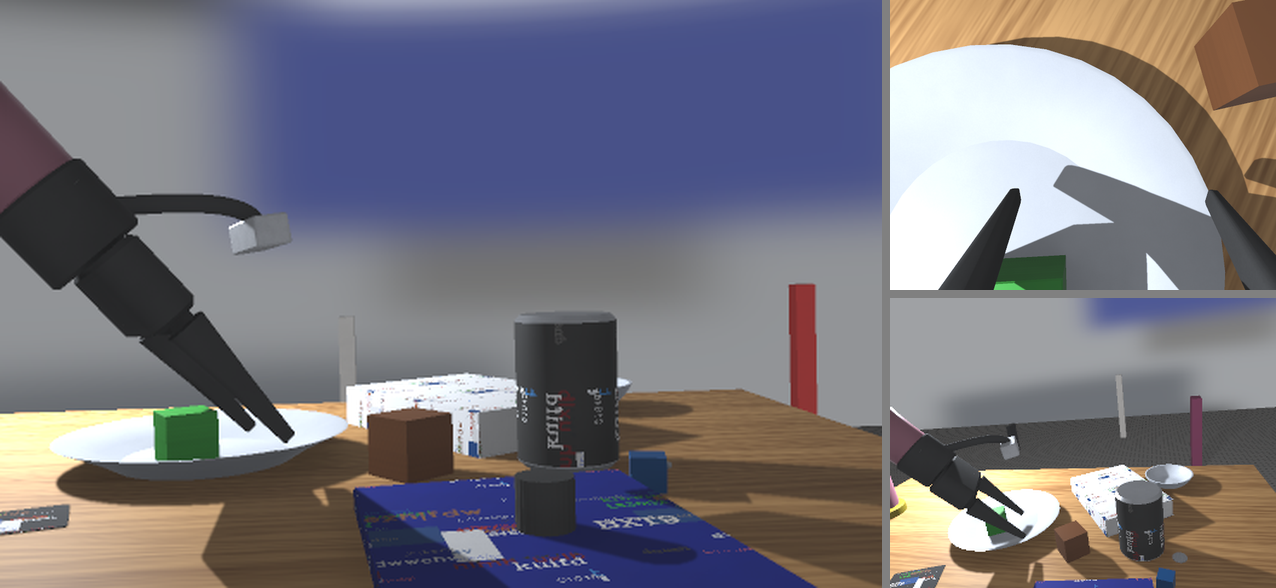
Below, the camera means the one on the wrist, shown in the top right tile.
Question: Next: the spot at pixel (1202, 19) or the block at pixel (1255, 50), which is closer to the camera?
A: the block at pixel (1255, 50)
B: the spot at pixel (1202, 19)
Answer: A

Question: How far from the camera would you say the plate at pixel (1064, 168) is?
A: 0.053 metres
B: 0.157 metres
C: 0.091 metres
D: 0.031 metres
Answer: B

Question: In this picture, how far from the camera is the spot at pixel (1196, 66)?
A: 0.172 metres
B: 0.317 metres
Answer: A

